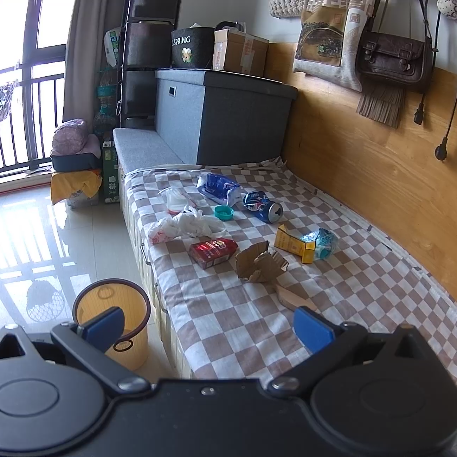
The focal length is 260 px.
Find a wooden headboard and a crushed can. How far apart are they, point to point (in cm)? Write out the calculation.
Wooden headboard: at (384, 172), depth: about 59.4 cm
Crushed can: at (267, 210), depth: about 63.6 cm
Gap across the image: about 36.2 cm
Depth gap = 63.6 - 59.4 = 4.2 cm
Distance = sqrt(gap across the image^2 + depth gap^2) = sqrt(36.2^2 + 4.2^2) = 36.4 cm
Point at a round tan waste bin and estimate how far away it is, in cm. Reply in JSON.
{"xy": [130, 351], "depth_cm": 71.2}
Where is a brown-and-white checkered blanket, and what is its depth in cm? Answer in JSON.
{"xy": [233, 329], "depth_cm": 39.2}
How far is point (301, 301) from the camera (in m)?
0.439
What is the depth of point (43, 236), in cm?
134.1
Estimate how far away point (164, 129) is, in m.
1.168
